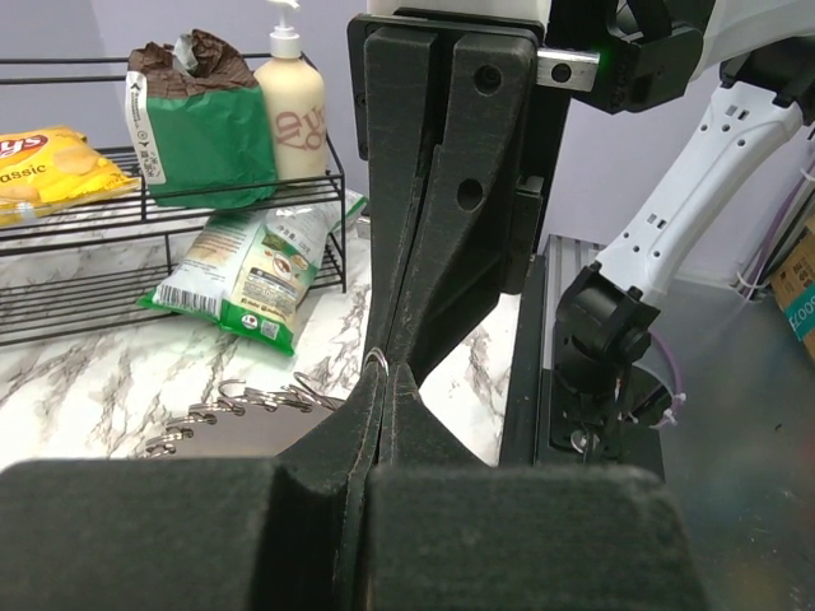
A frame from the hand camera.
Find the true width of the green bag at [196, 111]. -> Probably around 0.127 m.
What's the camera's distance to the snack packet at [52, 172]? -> 0.484 m or so.
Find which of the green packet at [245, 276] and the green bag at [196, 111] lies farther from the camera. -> The green packet is further.
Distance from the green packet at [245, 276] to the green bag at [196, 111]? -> It comes to 0.172 m.
